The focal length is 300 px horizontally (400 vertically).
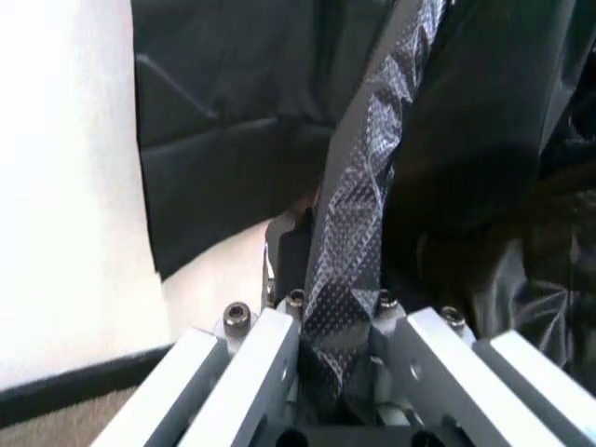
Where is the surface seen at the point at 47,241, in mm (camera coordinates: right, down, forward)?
(-268, 12, 321)

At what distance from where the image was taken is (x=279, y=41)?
12.59 inches

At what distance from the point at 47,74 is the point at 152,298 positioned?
23.4 centimetres

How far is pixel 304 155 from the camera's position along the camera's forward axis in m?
0.390

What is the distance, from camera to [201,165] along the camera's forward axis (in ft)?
1.037

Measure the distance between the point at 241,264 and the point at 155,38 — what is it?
0.270 m

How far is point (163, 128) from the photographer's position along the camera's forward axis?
272 mm

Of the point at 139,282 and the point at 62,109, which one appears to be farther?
the point at 139,282

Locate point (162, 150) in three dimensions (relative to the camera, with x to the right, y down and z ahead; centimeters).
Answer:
(-12.5, -5.3, 28.0)

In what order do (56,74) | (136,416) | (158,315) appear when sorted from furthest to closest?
1. (158,315)
2. (56,74)
3. (136,416)

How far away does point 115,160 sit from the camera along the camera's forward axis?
0.317 metres

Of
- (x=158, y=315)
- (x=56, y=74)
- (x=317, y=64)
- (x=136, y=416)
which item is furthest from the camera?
(x=158, y=315)

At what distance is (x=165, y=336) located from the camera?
45.2 cm

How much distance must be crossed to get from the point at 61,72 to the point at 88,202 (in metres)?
0.105

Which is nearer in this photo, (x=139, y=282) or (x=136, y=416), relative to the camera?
(x=136, y=416)

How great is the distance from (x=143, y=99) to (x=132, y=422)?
0.238 metres

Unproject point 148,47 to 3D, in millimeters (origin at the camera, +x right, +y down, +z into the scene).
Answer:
(-116, -105, 235)

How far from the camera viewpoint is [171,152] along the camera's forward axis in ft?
0.941

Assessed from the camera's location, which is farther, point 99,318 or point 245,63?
point 99,318

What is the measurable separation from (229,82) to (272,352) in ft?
0.897

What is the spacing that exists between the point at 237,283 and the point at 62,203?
0.236 metres

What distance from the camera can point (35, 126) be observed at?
26.9 cm

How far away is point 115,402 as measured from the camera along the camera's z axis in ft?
1.452
